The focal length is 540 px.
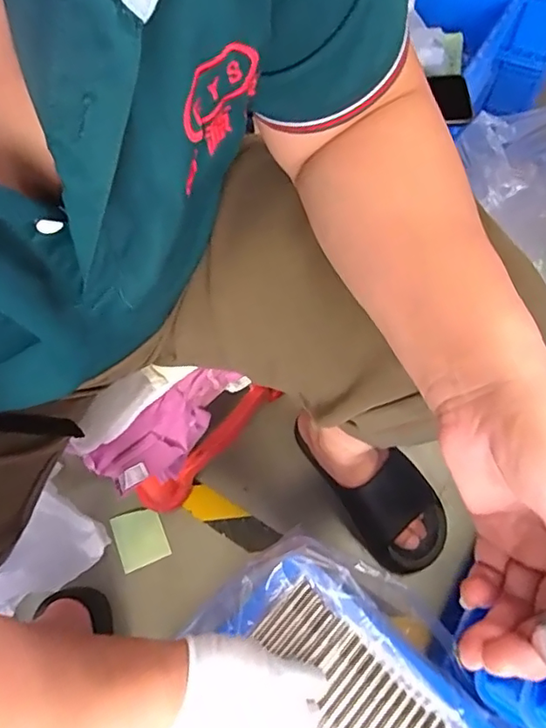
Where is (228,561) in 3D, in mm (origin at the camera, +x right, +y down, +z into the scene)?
(-59, 264, 719)

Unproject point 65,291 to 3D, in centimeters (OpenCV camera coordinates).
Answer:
(-9.8, -3.4, 25.4)

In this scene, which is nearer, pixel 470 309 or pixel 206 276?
pixel 470 309

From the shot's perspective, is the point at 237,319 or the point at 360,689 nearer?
the point at 237,319

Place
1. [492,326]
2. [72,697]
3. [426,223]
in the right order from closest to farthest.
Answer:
[492,326] → [426,223] → [72,697]

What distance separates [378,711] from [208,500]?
1.128 ft

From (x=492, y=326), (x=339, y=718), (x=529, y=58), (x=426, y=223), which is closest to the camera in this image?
(x=492, y=326)

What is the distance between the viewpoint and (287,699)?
0.428 metres

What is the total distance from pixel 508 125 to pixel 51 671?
26.54 inches

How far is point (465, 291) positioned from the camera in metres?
0.255

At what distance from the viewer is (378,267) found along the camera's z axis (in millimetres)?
280

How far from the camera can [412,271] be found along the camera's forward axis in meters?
0.266

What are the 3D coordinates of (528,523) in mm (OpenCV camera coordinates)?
(122, 76, 257)

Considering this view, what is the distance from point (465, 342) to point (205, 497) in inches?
22.25

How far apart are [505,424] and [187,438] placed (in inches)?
15.56

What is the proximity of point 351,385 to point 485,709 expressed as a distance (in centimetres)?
32.0

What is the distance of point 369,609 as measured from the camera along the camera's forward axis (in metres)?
0.485

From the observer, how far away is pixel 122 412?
1.725ft

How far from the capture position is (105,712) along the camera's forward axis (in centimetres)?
34.6

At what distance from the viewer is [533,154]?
0.766 m

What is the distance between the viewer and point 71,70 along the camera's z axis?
17.8cm

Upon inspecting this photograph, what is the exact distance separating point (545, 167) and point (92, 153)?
0.749 meters

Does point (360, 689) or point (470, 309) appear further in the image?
point (360, 689)
